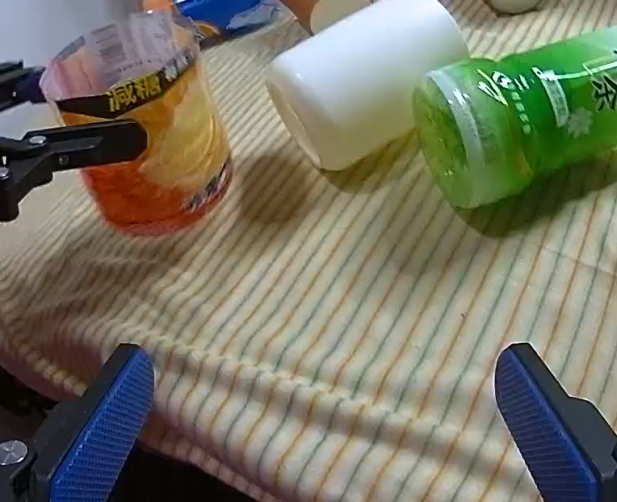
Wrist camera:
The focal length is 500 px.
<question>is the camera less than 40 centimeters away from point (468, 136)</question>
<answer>Yes.</answer>
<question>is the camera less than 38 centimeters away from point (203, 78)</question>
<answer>Yes.</answer>
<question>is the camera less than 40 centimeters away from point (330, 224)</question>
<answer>Yes.</answer>
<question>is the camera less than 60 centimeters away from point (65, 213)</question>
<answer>Yes.</answer>
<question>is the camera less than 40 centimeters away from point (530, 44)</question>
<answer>Yes.</answer>
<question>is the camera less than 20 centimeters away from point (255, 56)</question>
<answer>No.</answer>
